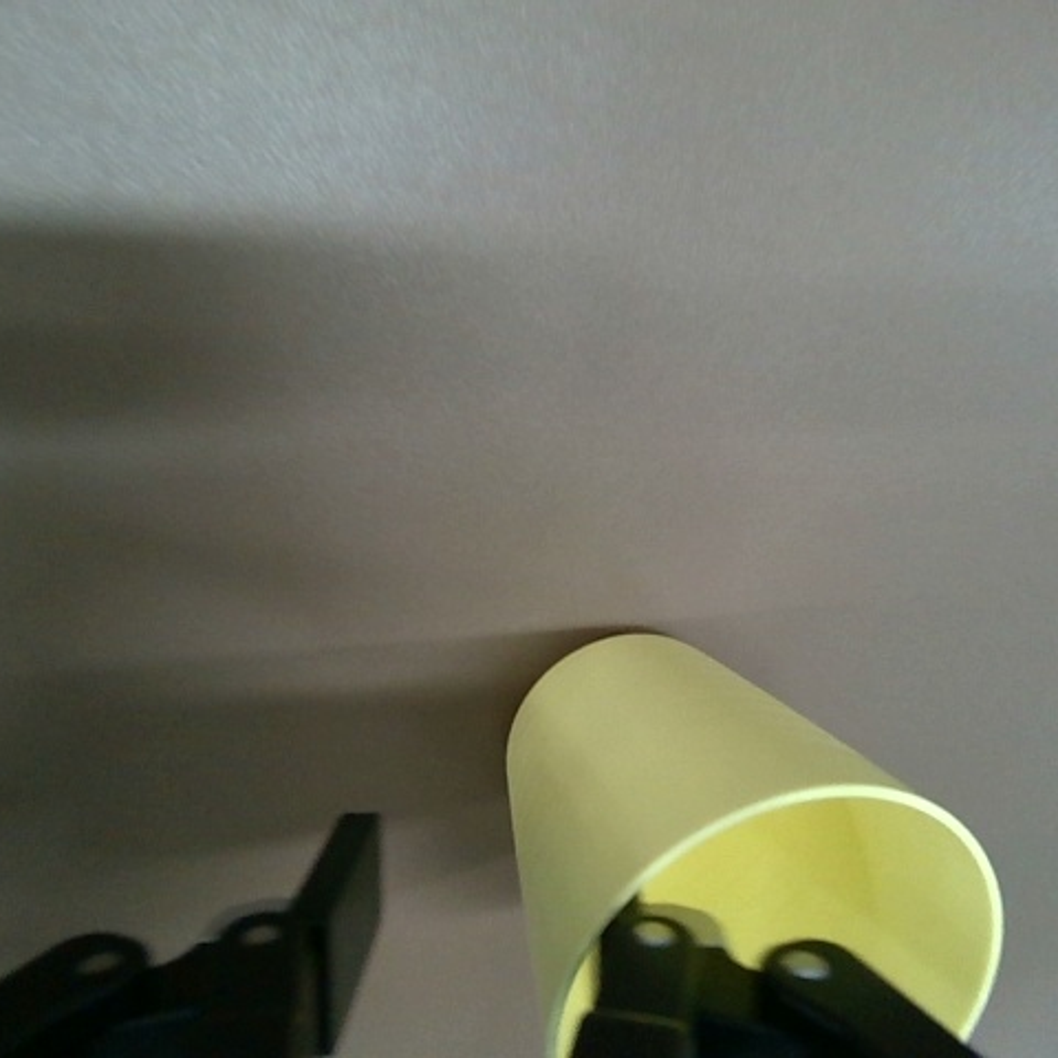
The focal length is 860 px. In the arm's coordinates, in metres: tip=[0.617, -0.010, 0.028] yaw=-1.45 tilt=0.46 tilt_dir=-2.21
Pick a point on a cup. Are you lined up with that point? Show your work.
Cup: pixel (706, 761)
Where the gripper would land: (443, 770)
Gap right in the picture ≈ 0.031 m
Gap up in the picture ≈ 0.036 m
Picture right, in the arm's axes = (cos(yaw), sin(yaw)) = (cos(-1.45), sin(-1.45)) = (0.121, -0.993)
Picture up, in the arm's axes = (-sin(yaw), cos(yaw)) = (0.993, 0.121)
Move = gap right × picture right + gap up × picture up = 0.031 × (0.121, -0.993) + 0.036 × (0.993, 0.121) = (0.039, -0.026) m
New position = tip + move = (0.617, -0.010) + (0.039, -0.026) = (0.656, -0.036) m
Length of the move = √(0.039² + (-0.026)²) = 0.047 m
Lined up (within 0.02 m)? 0.047 ≥ 0.02, so no
